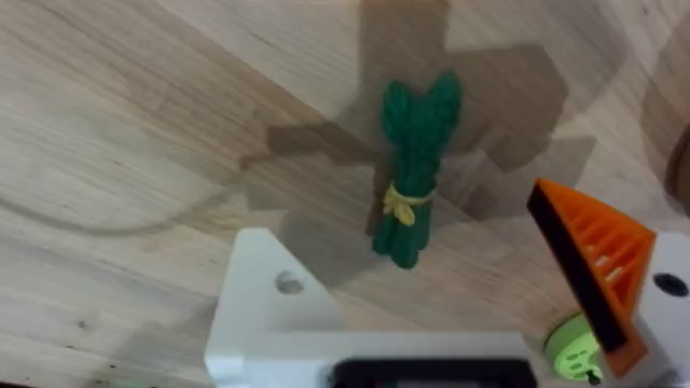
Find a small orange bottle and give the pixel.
I can't spot any small orange bottle.
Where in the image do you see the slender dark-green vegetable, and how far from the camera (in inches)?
(410, 177), 7 in
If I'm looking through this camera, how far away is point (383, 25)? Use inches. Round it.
I'd estimate 6 in.
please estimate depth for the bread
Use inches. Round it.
I'd need a view that shows the bread, and this one doesn't.
